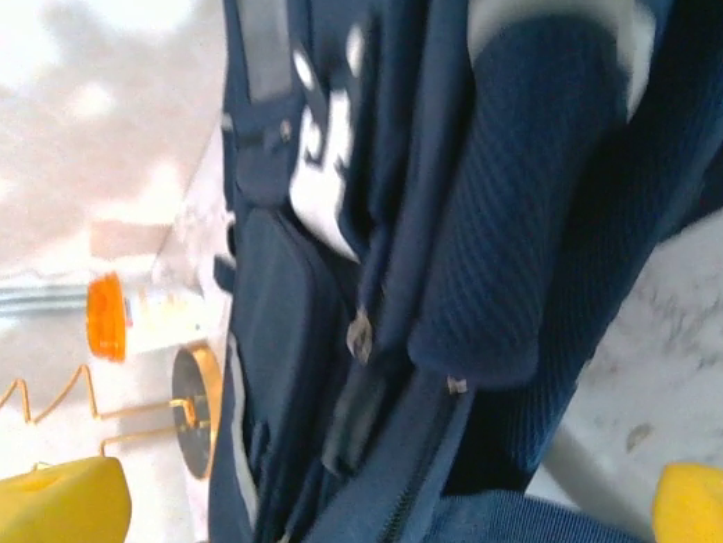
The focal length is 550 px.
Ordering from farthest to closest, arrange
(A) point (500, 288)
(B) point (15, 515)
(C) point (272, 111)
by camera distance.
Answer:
(C) point (272, 111)
(A) point (500, 288)
(B) point (15, 515)

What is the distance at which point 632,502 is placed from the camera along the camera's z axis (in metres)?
0.206

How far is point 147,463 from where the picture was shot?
0.807m

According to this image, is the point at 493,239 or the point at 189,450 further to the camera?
the point at 189,450

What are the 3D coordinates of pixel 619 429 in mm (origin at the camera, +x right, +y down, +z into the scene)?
(102, 62, 209)

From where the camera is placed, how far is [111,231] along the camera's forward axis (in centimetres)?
71.9

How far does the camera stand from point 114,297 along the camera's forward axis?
581 millimetres

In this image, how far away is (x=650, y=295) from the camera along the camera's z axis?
0.196 m

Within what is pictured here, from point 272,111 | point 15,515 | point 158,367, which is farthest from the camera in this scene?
point 158,367

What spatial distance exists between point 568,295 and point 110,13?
423 millimetres

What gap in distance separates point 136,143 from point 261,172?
1.006 feet

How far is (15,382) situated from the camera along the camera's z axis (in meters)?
0.762

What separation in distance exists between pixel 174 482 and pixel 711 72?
852mm

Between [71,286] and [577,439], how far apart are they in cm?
80.4

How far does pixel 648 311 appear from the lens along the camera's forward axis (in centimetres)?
19.7

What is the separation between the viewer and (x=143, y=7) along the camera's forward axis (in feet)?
1.402

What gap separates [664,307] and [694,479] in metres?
0.130

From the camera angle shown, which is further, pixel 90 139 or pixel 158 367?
pixel 158 367

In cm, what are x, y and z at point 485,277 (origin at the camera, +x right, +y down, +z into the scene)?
(2.6, 0.1, 11.2)

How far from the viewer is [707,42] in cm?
12.9

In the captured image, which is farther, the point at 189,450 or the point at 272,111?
the point at 189,450

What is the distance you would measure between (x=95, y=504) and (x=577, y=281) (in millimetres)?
120

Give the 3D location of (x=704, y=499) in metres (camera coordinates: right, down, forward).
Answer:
(0.050, 0.033, 0.076)
